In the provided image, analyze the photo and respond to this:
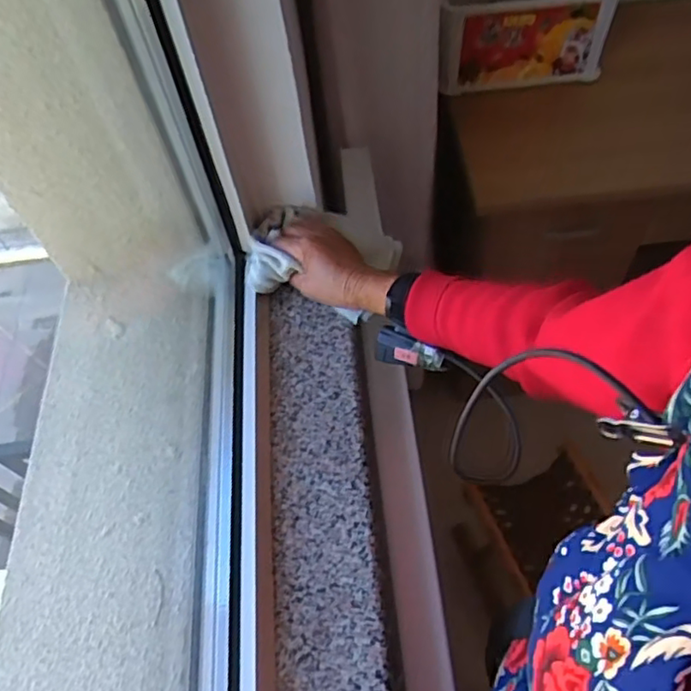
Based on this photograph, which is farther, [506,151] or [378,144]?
[506,151]

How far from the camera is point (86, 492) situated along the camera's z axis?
625mm

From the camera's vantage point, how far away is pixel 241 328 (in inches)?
26.26

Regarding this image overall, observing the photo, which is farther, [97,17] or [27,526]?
[27,526]

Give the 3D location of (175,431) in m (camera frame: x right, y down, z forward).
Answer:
(-0.173, 0.088, 0.637)

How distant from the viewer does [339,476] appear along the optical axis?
0.572 metres

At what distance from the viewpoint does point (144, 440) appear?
64.3cm

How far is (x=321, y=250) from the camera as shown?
0.638 metres

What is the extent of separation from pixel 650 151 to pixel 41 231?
0.927m

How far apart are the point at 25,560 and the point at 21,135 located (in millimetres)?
405

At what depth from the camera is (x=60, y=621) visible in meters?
0.556

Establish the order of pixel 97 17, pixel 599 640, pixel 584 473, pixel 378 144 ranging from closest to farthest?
pixel 599 640
pixel 97 17
pixel 378 144
pixel 584 473

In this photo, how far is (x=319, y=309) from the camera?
0.680 metres

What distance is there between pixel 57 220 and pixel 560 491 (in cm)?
97.4

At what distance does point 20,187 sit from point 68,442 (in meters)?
0.270

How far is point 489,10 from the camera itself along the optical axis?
3.435 feet

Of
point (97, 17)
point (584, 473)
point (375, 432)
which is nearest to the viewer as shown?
point (97, 17)

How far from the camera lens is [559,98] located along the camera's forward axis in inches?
43.92

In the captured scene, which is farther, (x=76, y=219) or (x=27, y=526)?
(x=76, y=219)

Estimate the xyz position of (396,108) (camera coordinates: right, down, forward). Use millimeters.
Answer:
(74, -347, 918)

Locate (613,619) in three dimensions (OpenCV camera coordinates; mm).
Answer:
(115, 118, 260)

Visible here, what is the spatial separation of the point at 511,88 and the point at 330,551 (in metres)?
0.932

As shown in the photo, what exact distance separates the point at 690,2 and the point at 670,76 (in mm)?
271
